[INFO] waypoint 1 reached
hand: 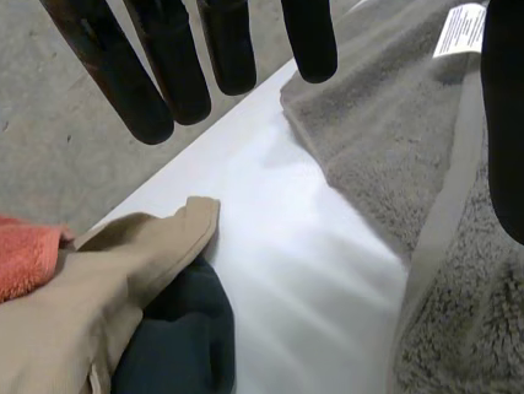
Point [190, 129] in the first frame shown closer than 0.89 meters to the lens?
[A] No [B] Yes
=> [B]
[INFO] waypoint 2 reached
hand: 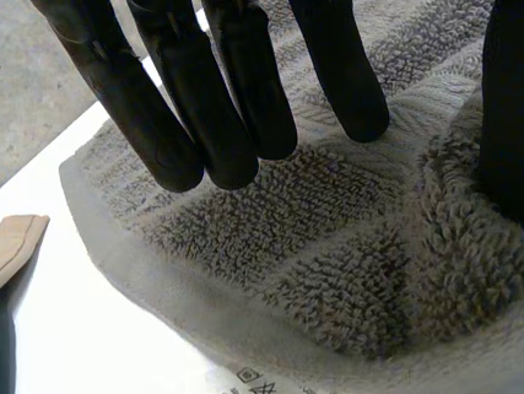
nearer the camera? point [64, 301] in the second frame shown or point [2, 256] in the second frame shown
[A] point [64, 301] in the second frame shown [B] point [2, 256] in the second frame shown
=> [A]
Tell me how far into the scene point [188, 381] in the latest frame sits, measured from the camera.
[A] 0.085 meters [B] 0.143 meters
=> [B]
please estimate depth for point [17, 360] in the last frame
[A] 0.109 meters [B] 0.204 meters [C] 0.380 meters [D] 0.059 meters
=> [B]
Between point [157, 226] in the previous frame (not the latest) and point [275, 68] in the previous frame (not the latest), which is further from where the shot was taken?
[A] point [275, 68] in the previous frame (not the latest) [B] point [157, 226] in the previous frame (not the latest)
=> [A]
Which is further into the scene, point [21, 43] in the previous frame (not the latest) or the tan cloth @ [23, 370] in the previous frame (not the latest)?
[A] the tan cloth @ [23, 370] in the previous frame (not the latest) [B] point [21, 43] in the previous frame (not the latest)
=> [B]
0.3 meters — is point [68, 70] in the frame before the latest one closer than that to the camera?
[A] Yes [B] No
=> [B]
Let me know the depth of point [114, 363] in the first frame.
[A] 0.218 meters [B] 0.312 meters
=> [A]
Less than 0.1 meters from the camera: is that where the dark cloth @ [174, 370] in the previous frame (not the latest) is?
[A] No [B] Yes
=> [A]
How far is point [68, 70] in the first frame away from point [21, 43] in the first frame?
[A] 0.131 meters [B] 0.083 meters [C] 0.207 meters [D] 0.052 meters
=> [D]
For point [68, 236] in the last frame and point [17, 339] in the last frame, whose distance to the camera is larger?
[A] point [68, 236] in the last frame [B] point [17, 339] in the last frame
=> [A]
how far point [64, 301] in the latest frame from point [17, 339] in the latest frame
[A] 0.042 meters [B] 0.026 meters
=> [B]
